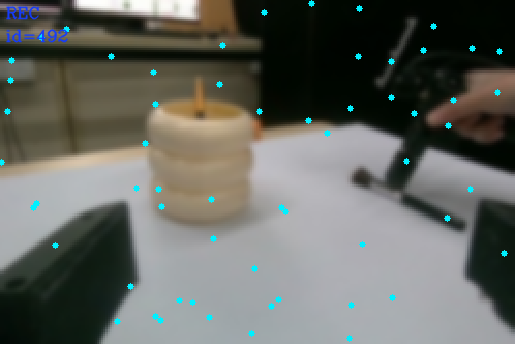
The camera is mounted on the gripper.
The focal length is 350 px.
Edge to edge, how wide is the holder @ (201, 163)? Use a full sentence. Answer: The holder @ (201, 163) is roughly 9.7 centimeters across.
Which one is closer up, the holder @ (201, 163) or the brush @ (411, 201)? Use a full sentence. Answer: Looking at the holder @ (201, 163) and the brush @ (411, 201), what sits nearer the lens is the holder.
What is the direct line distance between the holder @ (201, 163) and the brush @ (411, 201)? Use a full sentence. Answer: Taking depth into account, the holder @ (201, 163) and the brush @ (411, 201) are 24.8 centimeters apart.
